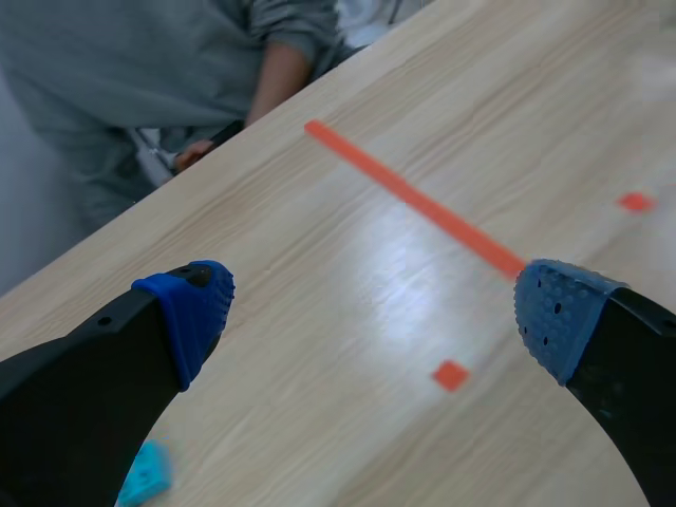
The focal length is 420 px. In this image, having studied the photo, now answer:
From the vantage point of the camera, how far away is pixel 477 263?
35.6 cm

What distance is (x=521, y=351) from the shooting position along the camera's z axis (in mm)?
307

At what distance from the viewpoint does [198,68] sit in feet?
2.14

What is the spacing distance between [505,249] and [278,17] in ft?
1.79

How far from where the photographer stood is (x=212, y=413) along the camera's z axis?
0.34 meters

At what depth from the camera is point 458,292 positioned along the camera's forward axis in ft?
1.13

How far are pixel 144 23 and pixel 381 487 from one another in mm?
657

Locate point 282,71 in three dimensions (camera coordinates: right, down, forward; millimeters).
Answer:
(-98, -320, 692)

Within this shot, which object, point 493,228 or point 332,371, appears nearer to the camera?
point 332,371

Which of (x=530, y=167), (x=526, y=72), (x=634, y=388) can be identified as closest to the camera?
(x=634, y=388)

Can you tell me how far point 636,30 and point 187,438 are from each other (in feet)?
2.09

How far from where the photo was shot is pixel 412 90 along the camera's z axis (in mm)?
509

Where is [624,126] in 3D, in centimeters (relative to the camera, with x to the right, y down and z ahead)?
(27.8, -13.3, 40.3)

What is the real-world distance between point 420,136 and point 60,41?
527 millimetres

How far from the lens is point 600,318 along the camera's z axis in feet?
0.28

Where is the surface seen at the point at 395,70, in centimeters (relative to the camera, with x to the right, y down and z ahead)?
(7.0, -25.0, 53.8)

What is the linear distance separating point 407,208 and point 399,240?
39 millimetres

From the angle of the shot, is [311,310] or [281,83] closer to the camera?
[311,310]

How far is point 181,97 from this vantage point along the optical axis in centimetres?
68.0

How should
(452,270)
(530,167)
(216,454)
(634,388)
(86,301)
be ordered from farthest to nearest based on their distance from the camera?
(86,301), (530,167), (452,270), (216,454), (634,388)

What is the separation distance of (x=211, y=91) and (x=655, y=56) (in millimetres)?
608

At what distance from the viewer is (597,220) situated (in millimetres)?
353

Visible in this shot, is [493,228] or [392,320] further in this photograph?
[493,228]
